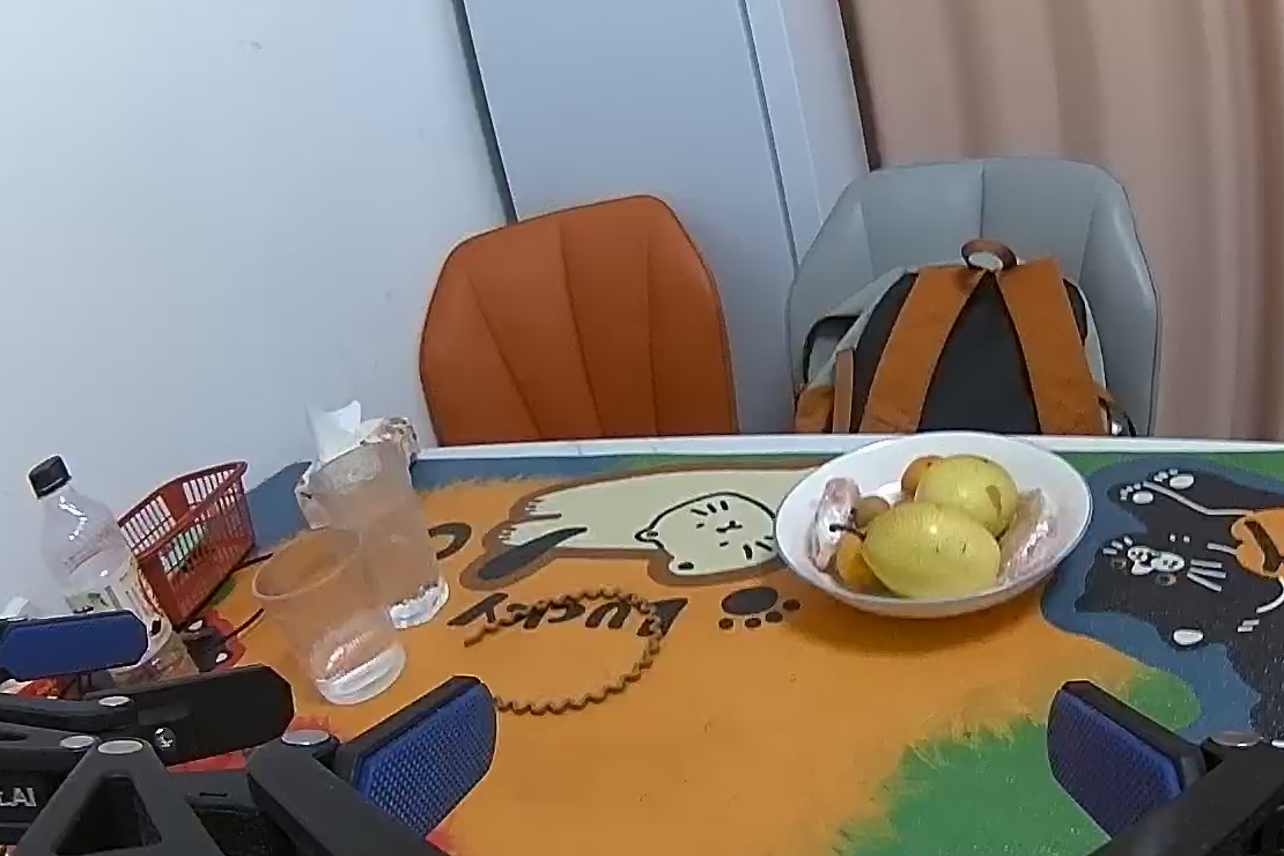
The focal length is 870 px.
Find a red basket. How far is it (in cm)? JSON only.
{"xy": [193, 531], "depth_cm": 70.8}
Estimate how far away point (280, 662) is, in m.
0.602
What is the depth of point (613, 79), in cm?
127.1
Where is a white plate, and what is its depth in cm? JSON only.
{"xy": [873, 469], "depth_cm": 64.2}
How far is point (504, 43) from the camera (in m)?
1.280
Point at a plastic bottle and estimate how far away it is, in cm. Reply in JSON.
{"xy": [96, 573], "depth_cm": 47.1}
